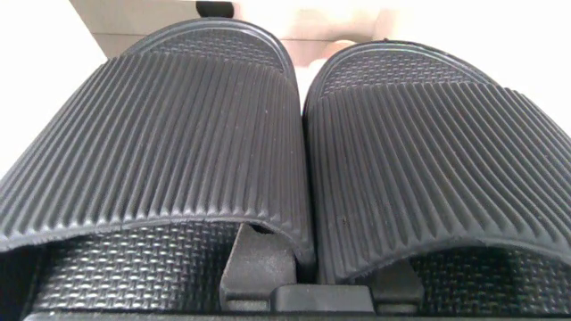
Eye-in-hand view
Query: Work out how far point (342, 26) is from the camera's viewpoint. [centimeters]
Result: about 52.9 centimeters
